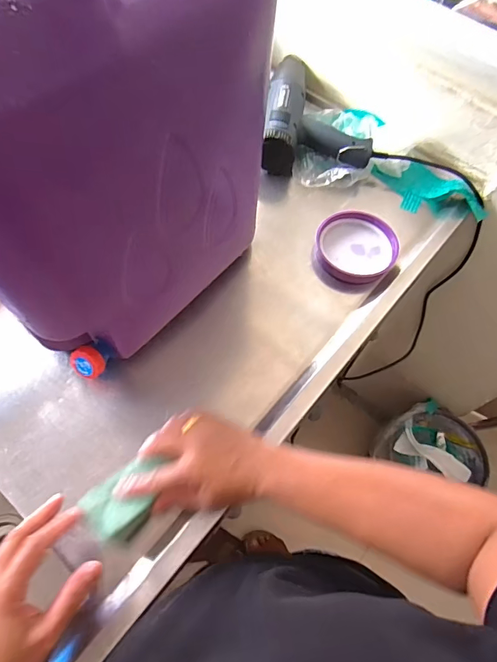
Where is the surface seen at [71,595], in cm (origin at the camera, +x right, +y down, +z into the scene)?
(-14.7, 22.1, 34.9)

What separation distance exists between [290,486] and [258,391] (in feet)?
0.54

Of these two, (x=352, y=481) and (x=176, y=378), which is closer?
(x=352, y=481)

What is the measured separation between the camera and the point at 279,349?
565mm

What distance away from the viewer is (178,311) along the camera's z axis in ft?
1.81

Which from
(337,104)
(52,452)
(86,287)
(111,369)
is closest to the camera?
(86,287)

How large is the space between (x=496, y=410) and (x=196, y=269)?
133.7 centimetres

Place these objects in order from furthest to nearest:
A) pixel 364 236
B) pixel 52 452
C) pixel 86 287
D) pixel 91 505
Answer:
pixel 364 236 → pixel 52 452 → pixel 91 505 → pixel 86 287

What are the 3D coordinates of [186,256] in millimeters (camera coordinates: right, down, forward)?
(-67, -80, 452)

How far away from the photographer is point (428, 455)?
105.2 cm

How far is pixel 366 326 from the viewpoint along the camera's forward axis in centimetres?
54.6

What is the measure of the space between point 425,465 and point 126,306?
921mm

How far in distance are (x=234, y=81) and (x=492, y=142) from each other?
1.613ft

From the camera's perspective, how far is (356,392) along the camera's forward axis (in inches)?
57.47

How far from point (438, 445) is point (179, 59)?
3.555ft

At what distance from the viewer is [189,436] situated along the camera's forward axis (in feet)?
1.42

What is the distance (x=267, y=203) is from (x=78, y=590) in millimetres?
564

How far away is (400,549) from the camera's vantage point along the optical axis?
13.26 inches

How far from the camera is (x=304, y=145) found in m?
0.69

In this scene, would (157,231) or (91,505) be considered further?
(91,505)

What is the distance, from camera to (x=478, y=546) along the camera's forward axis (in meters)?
0.30

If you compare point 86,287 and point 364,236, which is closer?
point 86,287

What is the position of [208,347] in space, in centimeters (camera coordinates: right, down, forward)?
(-5.5, 2.3, 57.6)
